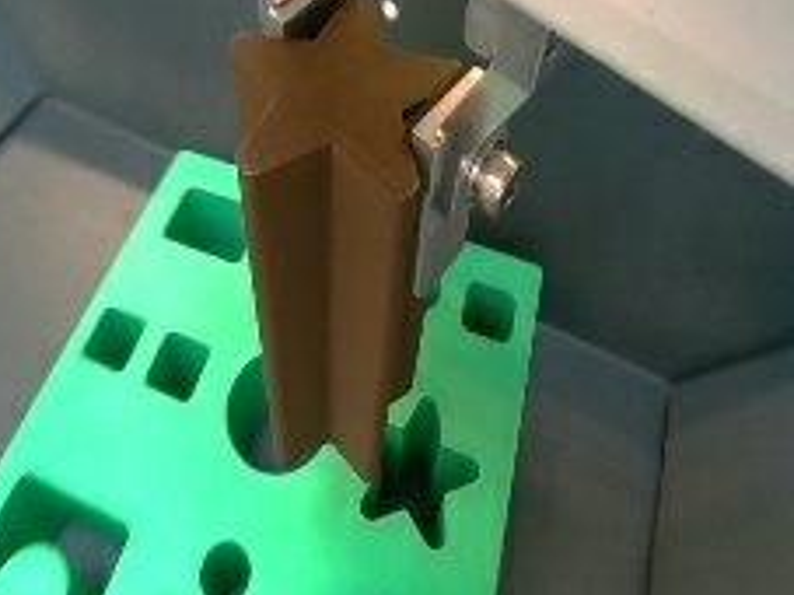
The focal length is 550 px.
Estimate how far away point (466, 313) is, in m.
0.312
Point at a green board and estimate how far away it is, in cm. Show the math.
Location: (127, 561)
Endpoints: (29, 410), (497, 564)
Size in pixels = sqrt((497 - 29)^2 + (564 - 410)^2) = 493 px
Physical size: about 22.7 cm
Depth = focal length * physical size / size in pixels = 550 * 22.7 / 493 = 25.3 cm
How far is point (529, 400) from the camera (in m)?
0.321
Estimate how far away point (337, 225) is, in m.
0.119
